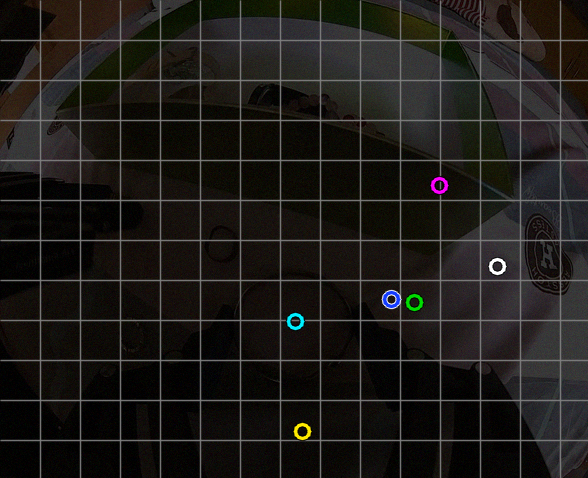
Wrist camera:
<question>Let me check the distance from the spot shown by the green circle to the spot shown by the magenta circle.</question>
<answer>72mm</answer>
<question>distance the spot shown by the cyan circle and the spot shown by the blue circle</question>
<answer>52mm</answer>
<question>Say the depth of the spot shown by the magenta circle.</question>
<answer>75mm</answer>
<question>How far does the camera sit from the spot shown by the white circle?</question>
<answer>126mm</answer>
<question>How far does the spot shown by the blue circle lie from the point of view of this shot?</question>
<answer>121mm</answer>
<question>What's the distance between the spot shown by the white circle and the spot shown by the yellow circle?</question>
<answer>163mm</answer>
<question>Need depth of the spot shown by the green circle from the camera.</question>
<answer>120mm</answer>
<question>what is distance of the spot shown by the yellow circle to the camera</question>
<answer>97mm</answer>
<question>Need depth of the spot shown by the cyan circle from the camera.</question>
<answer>118mm</answer>
